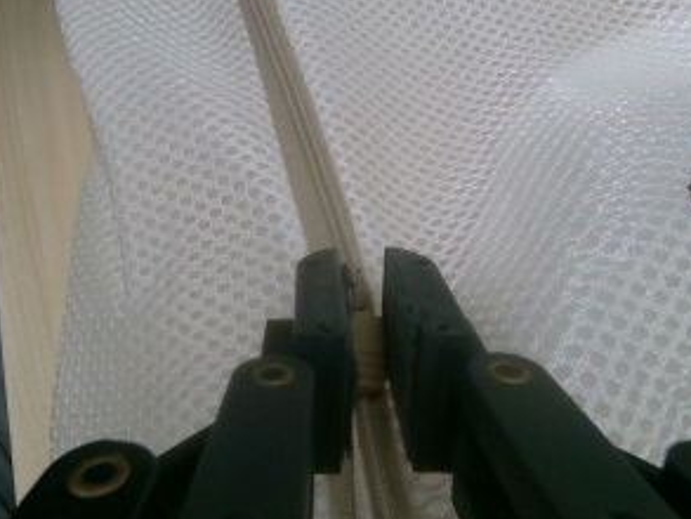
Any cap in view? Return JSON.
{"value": false}

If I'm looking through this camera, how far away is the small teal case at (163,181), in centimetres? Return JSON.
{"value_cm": null}

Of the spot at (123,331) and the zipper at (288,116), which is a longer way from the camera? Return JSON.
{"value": "zipper at (288,116)"}

